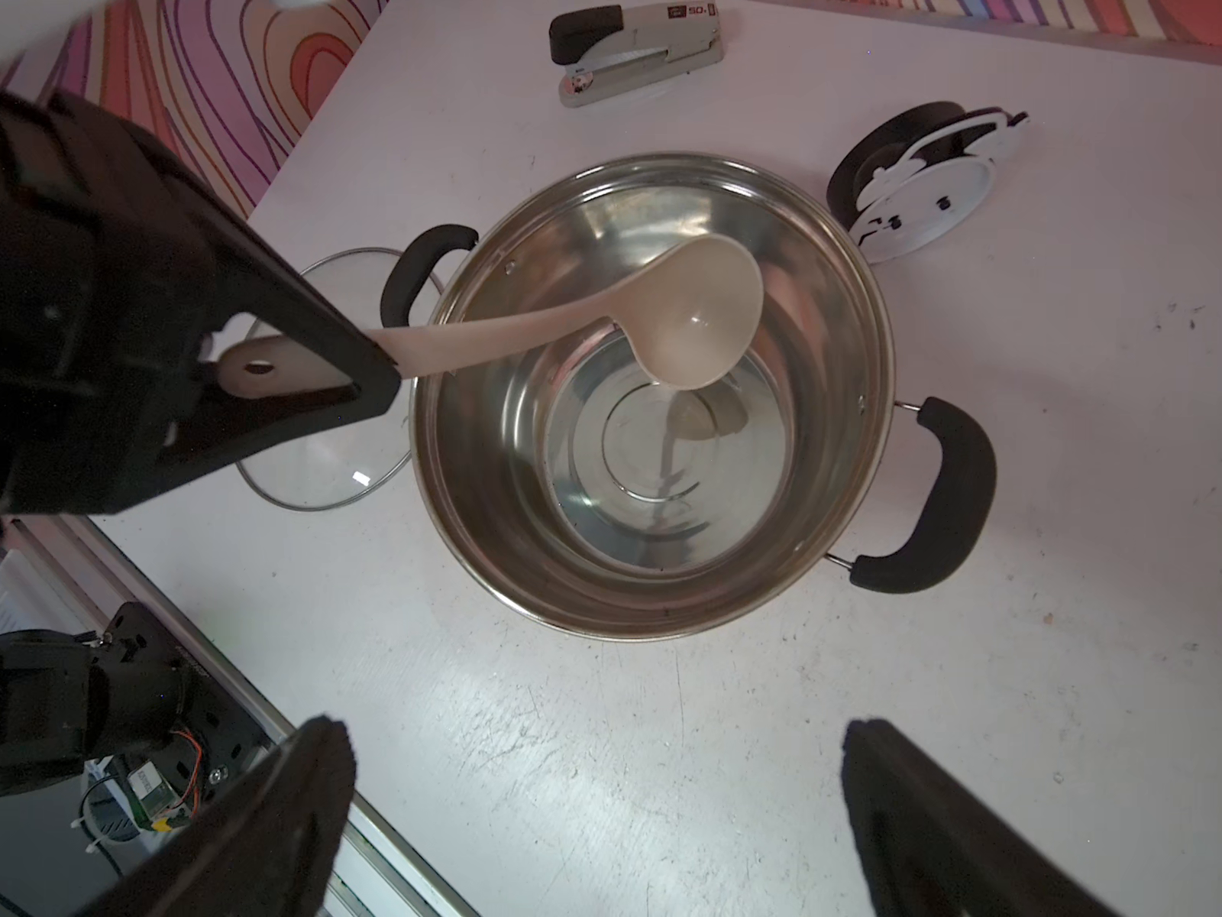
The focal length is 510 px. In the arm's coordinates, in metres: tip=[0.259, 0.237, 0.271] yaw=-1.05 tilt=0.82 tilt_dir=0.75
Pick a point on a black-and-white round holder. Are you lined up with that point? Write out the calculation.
Black-and-white round holder: at (918, 173)
Spot straight below the gripper: (702, 675)
Error right in the picture: about 0.144 m
Error up in the picture: about 0.260 m
Picture right, in the arm's axes = (cos(yaw), sin(yaw)) = (cos(-1.05), sin(-1.05)) = (0.498, -0.867)
Picture up, in the arm's axes = (-sin(yaw), cos(yaw)) = (0.867, 0.498)
Move = error right * picture right + error up * picture up = 0.144 * (0.498, -0.867) + 0.260 * (0.867, 0.498) = (0.297, 0.005) m
Target = tip + move = (0.259, 0.237) + (0.297, 0.005) = (0.556, 0.242) m
Length of the move = sqrt(0.297^2 + 0.005^2) = 0.297 m
Lined up (within 0.02 m)? 0.297 >= 0.02, so no
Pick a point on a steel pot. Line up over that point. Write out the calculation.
Steel pot: at (633, 507)
Spot straight below the gripper: (702, 675)
Error right in the picture: about -0.045 m
Error up in the picture: about 0.108 m
Picture right, in the arm's axes = (cos(yaw), sin(yaw)) = (cos(-1.05), sin(-1.05)) = (0.498, -0.867)
Picture up, in the arm's axes = (-sin(yaw), cos(yaw)) = (0.867, 0.498)
Move = error right * picture right + error up * picture up = -0.045 * (0.498, -0.867) + 0.108 * (0.867, 0.498) = (0.071, 0.093) m
Target = tip + move = (0.259, 0.237) + (0.071, 0.093) = (0.330, 0.330) m
Length of the move = sqrt(0.071^2 + 0.093^2) = 0.117 m
Lined up before moving (within 0.02 m)? 0.117 >= 0.02, so no
